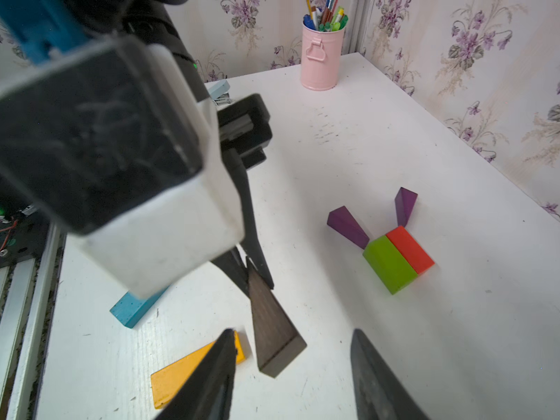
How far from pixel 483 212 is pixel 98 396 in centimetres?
54.6

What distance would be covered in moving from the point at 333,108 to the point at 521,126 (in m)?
0.34

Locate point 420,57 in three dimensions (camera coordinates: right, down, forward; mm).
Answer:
(325, -329, 531)

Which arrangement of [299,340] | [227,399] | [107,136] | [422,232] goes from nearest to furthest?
[107,136]
[227,399]
[299,340]
[422,232]

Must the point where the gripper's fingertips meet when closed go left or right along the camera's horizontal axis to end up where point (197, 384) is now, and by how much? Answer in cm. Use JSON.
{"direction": "left", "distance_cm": 2.7}

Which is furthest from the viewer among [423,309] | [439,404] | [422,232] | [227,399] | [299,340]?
[422,232]

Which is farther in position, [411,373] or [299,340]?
[411,373]

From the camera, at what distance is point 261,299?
13.5 cm

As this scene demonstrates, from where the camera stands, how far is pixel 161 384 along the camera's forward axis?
0.24 metres

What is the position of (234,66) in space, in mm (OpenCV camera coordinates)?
(-124, -373, 658)

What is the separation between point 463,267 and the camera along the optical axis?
12.28 inches

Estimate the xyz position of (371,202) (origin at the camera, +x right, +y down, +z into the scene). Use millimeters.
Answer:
(150, -11, 377)

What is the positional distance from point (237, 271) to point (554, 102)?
540 millimetres

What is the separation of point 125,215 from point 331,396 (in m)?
0.27

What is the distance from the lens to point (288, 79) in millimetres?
595

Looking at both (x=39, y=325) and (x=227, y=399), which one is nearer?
(x=227, y=399)

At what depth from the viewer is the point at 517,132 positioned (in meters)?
0.40

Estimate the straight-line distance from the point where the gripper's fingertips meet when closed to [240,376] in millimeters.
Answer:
199

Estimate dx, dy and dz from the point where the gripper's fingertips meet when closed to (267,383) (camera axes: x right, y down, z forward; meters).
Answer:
(-0.017, 0.119, 0.152)

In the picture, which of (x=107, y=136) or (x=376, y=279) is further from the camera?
(x=376, y=279)

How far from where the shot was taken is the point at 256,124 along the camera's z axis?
0.441 ft

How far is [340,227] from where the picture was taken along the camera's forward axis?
1.097 feet

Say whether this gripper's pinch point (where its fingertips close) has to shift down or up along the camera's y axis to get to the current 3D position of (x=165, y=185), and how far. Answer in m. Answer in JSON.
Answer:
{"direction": "up", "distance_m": 0.055}

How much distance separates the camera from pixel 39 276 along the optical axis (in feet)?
1.05

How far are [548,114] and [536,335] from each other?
1.065 feet

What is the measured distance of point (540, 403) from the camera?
231 millimetres

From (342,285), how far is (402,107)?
1.394ft
